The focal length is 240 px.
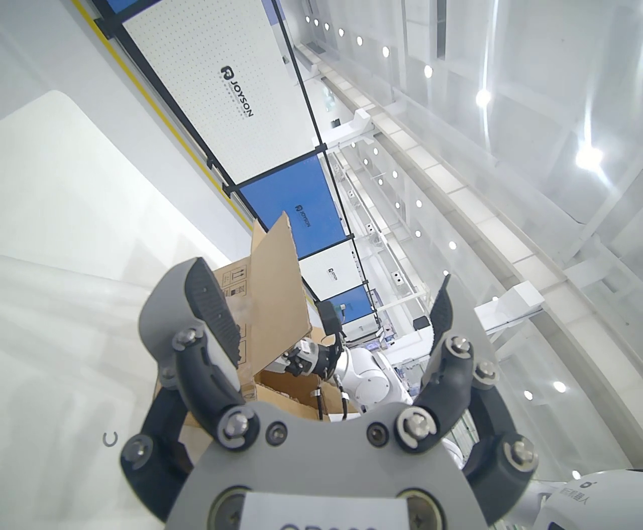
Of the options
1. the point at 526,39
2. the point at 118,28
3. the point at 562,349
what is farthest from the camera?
the point at 562,349

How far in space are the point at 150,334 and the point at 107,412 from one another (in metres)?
0.316

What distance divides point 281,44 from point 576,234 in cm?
506.3

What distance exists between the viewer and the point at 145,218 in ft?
1.460

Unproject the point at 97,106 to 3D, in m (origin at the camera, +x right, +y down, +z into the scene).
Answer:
(-1.254, -0.865, 1.201)

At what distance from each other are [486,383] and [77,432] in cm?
37.7

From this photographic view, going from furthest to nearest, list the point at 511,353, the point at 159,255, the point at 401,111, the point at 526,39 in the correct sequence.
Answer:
the point at 401,111
the point at 511,353
the point at 526,39
the point at 159,255

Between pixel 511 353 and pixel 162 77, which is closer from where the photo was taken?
pixel 162 77

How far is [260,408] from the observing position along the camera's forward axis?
65mm

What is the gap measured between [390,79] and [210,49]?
622.9 cm

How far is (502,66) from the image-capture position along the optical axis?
3692 millimetres

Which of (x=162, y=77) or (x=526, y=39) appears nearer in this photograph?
(x=162, y=77)

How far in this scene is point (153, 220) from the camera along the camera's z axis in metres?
0.465

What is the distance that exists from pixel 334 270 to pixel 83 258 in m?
3.767

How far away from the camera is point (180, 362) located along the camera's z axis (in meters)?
0.071

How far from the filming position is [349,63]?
24.543 feet

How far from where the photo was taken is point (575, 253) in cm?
383.3

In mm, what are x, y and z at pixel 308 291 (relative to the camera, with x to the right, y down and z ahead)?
(-324, 475, 4295)

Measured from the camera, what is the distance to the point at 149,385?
0.330 meters

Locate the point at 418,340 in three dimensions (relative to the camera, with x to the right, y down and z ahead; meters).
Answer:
(2.253, 1.846, 5.876)

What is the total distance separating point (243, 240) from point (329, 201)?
3.857 ft

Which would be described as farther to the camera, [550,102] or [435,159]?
[435,159]

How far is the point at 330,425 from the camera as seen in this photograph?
0.204 ft
